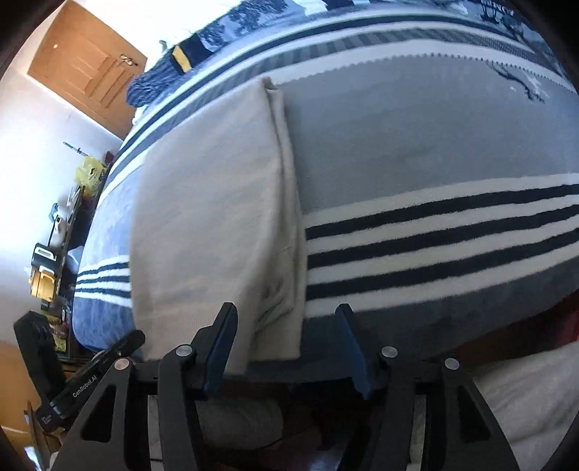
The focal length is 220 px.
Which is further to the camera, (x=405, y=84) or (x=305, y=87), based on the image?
(x=305, y=87)

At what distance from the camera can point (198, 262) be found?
0.651 feet

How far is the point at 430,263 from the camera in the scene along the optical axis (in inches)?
5.30

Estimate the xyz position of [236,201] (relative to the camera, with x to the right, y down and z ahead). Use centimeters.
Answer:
(-4.6, -4.4, 19.7)

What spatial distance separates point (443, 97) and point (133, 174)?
62.4 cm

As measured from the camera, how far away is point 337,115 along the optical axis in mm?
211

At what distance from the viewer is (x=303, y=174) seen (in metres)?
0.204

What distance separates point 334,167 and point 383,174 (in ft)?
0.151

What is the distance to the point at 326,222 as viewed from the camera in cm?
17.8

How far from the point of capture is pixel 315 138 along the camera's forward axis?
212mm

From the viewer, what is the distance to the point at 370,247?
0.157 metres

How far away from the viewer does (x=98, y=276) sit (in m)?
0.365

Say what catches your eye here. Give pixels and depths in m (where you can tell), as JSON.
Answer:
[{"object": "wooden door", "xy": [91, 73]}, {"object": "cream garment", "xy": [217, 217], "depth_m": 0.200}, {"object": "cluttered side table", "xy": [54, 261]}]

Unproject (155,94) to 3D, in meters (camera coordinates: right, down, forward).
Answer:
(-0.628, -0.745, 0.735)

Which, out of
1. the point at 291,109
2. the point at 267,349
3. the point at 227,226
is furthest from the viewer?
the point at 291,109

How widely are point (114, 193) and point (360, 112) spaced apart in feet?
2.076

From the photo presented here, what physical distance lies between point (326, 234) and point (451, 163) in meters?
0.133
